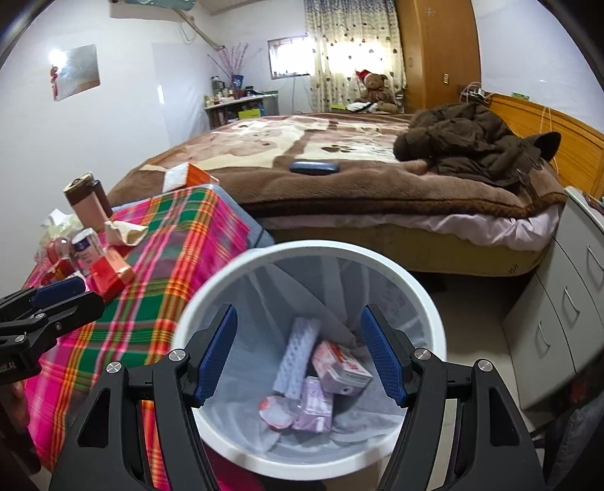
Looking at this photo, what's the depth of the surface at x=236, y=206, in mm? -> 515 mm.
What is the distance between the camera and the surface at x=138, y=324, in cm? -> 20.0 cm.
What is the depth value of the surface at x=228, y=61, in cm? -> 193.8 cm.
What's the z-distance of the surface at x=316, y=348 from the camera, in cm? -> 27.9 cm.
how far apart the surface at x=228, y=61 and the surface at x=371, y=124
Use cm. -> 203.7 cm.
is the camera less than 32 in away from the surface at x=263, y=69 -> No.
